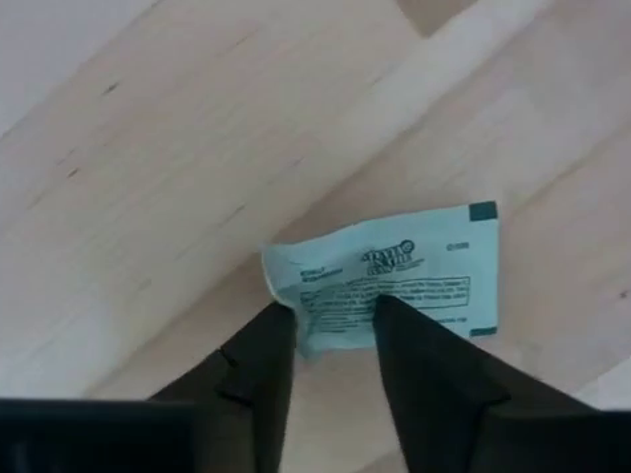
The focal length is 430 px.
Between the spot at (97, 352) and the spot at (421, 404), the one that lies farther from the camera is the spot at (97, 352).
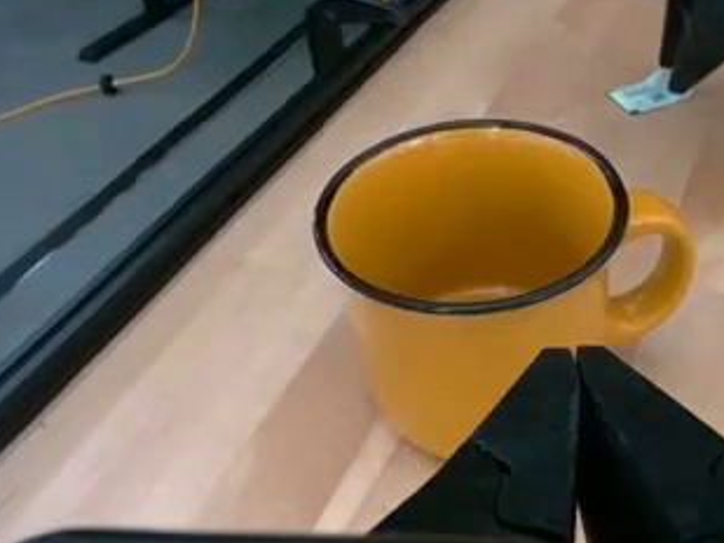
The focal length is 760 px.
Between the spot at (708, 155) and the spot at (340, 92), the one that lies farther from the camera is the spot at (340, 92).
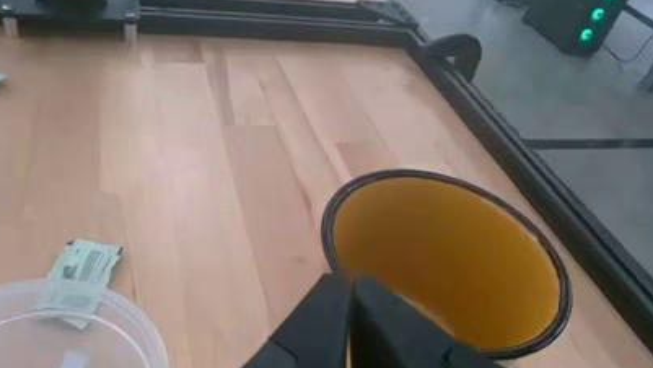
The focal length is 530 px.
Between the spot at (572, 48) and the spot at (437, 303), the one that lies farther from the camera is the spot at (572, 48).
